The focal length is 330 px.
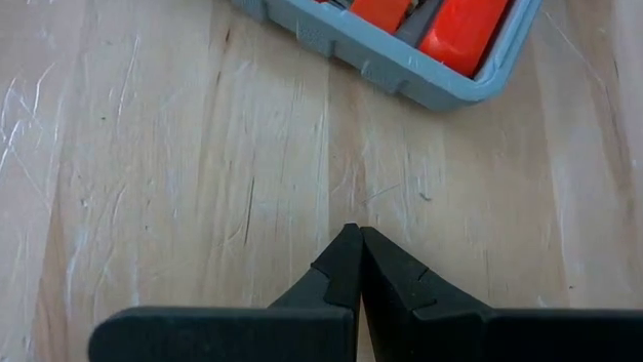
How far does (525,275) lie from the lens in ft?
0.381

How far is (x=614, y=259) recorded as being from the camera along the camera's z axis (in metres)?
0.122

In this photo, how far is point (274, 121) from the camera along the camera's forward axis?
11.8 centimetres

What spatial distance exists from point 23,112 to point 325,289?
117mm

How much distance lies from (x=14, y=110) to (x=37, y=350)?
0.076 m

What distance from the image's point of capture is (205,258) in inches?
4.20

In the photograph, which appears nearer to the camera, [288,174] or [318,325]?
[318,325]

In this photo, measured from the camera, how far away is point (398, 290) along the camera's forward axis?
65 millimetres

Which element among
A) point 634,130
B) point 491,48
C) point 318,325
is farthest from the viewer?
point 634,130

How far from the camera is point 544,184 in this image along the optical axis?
126 millimetres

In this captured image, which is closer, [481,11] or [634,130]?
[481,11]

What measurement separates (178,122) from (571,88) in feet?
0.513

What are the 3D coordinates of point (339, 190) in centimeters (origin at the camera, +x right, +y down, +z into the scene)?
(0.6, 0.3, 11.6)

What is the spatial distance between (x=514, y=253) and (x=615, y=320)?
0.304 ft

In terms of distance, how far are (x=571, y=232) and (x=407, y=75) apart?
87 mm

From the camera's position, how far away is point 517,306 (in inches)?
4.45

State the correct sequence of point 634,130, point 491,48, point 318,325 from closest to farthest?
1. point 318,325
2. point 491,48
3. point 634,130

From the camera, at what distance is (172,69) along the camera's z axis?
0.118 meters

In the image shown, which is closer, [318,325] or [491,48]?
[318,325]

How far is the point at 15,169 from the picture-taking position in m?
0.106

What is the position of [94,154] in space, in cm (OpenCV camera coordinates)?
(-7.5, -0.9, 11.0)

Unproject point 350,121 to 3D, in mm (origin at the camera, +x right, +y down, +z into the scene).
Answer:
(10, -22, 121)

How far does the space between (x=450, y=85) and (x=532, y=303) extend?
0.081 metres
